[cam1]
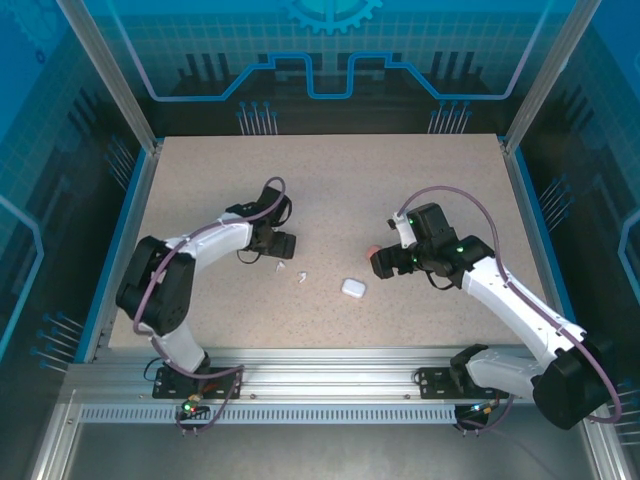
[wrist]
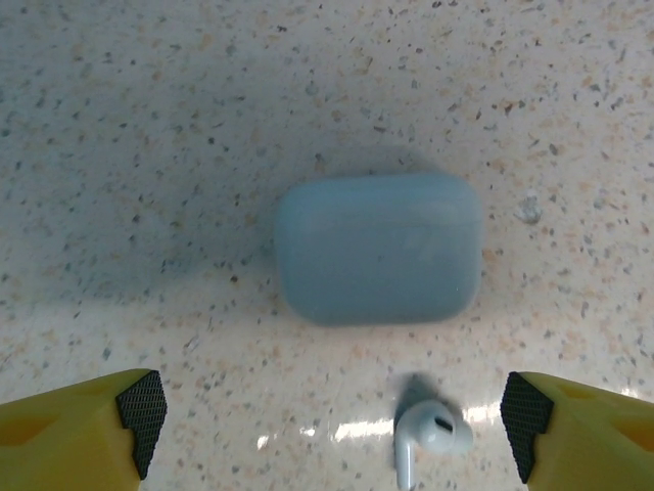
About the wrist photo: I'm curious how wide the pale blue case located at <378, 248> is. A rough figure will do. roughly 6 cm
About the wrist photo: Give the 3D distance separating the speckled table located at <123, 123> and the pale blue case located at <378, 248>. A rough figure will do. roughly 9 cm
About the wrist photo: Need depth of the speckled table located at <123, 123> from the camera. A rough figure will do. roughly 13 cm
